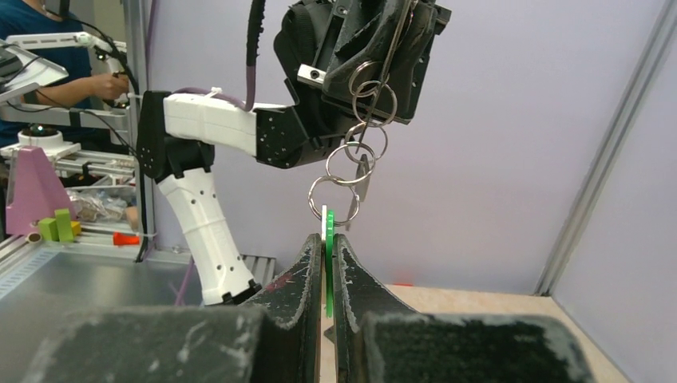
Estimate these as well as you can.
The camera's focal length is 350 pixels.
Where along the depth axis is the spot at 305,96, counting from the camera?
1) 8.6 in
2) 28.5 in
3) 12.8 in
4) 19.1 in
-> 3
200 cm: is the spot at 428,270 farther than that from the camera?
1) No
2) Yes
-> 1
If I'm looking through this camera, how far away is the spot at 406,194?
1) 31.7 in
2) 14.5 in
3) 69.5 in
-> 1
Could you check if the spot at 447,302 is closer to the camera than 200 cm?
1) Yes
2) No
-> 1
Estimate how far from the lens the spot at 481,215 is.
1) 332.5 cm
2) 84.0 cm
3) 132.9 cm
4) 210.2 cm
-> 2
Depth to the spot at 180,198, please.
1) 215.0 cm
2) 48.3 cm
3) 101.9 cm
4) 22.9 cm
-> 2
